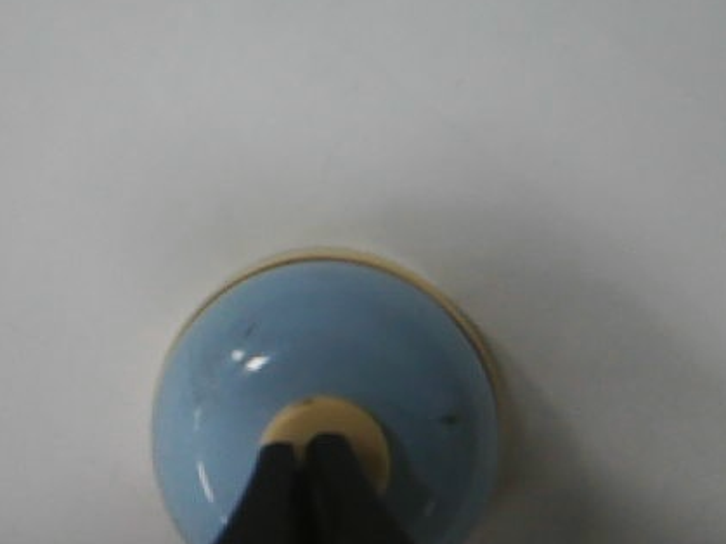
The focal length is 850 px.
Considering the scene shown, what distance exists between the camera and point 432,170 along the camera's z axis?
0.531 feet

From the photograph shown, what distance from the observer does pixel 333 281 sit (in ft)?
0.459

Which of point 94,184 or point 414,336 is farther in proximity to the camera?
point 94,184

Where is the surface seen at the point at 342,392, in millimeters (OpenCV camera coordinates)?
(-3, 19, 133)

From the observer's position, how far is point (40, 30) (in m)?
0.159

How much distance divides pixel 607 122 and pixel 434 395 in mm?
64

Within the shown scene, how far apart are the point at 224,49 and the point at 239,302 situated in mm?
51

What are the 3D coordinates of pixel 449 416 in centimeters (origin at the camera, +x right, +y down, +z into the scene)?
(1.4, 2.3, 13.8)

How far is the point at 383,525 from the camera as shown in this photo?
9.0 centimetres

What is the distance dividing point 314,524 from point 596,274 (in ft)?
0.294

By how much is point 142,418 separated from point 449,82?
0.086 metres

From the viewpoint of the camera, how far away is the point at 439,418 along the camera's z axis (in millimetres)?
137

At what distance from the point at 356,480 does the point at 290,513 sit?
10 mm

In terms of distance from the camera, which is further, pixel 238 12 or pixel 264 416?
pixel 238 12

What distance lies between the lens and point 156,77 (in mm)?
160

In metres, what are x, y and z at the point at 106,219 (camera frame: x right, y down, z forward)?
(-0.049, -0.010, 0.160)

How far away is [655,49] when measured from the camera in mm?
163

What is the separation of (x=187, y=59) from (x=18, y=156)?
37 mm

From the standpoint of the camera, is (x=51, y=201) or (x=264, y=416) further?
(x=51, y=201)

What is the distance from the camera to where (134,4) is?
159mm

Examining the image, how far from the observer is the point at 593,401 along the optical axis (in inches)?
6.46
